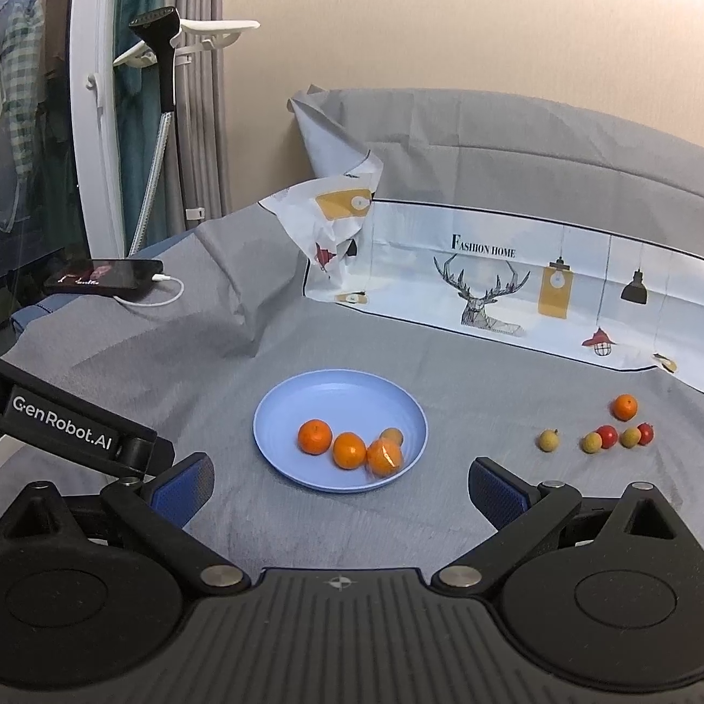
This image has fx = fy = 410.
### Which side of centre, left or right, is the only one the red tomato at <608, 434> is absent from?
left

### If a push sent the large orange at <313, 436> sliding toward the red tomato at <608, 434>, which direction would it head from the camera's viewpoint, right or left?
right

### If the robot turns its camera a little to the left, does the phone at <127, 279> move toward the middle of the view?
yes

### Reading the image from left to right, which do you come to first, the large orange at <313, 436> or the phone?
the phone

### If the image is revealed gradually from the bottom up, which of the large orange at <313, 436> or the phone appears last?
the phone

